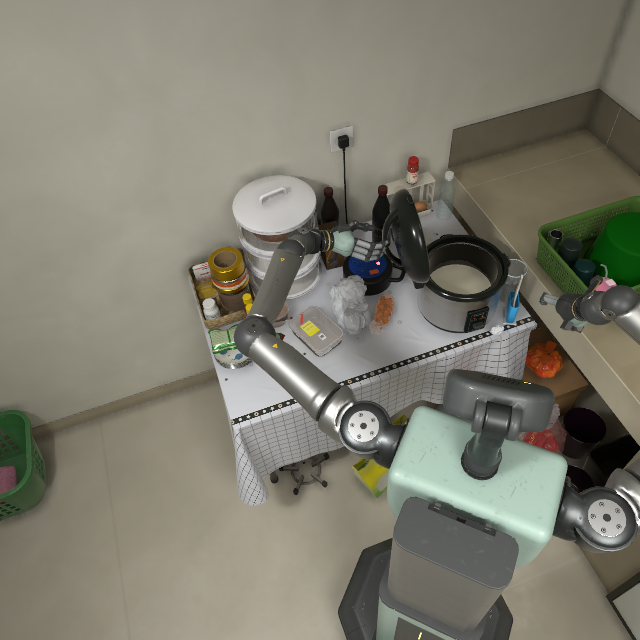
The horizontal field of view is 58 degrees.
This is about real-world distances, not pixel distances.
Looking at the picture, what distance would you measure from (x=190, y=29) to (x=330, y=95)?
1.592 feet

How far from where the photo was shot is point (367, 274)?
203.6 centimetres

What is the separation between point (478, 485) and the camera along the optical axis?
3.460 feet

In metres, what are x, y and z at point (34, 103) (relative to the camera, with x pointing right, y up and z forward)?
(-0.767, 0.581, 1.553)

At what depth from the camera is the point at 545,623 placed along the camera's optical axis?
204.4 cm

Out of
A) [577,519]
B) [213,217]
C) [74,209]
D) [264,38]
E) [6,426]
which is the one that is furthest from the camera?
[6,426]

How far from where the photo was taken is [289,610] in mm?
2122

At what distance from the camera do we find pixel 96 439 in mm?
2603

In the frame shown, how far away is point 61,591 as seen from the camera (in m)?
2.214

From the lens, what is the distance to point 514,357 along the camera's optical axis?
6.643 ft

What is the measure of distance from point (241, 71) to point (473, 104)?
0.870 m

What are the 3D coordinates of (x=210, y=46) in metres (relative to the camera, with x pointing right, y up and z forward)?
(-0.303, 0.757, 1.601)

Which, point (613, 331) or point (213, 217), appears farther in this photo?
point (213, 217)

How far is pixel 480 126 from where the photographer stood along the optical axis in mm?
2148

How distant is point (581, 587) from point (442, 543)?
4.861 feet

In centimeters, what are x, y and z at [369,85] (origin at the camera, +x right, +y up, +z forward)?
(16.0, 75.7, 186.6)

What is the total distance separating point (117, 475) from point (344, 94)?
5.911ft

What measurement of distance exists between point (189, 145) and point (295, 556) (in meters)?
1.554

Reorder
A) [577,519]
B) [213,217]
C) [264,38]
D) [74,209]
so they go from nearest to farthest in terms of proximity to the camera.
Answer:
[577,519] → [264,38] → [74,209] → [213,217]

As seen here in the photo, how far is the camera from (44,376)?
7.716 ft

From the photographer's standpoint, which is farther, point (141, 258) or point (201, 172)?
point (141, 258)

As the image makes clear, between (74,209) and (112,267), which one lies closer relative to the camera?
(74,209)

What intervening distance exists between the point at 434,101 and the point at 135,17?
1013 mm
